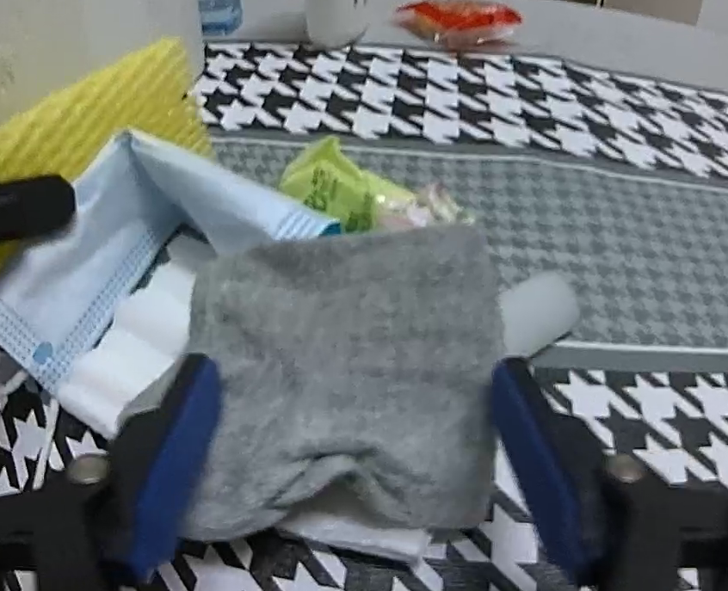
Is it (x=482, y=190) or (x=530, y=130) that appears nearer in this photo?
(x=482, y=190)

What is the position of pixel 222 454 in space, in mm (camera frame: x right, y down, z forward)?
(-32, 37, 114)

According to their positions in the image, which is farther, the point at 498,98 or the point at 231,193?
the point at 498,98

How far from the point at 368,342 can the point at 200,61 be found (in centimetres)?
25.5

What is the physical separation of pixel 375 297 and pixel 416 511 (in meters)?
0.054

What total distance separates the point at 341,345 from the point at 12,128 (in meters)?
0.126

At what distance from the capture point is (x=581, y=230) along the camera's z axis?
0.206 m

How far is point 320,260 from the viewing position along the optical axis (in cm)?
13.5

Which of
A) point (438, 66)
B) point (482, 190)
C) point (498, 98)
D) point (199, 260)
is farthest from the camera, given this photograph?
point (438, 66)

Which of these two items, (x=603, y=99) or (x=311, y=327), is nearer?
(x=311, y=327)

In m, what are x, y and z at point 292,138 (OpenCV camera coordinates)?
(-0.036, -0.078, 0.253)

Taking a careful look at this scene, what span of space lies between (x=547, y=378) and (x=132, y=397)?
129 millimetres

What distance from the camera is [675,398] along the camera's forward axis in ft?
0.501

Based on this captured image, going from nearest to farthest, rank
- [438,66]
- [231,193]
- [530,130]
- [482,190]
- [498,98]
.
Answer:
[231,193] → [482,190] → [530,130] → [498,98] → [438,66]

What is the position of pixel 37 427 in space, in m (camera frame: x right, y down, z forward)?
(-0.106, 0.047, 0.146)

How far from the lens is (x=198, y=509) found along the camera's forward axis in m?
0.110

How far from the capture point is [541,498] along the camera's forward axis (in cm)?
8.4

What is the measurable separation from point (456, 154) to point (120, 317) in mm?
166

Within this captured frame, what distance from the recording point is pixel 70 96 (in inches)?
5.98

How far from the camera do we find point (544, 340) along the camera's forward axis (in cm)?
16.5

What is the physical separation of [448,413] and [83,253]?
128 mm

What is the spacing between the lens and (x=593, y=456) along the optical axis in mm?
82

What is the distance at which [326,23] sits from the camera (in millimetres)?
316
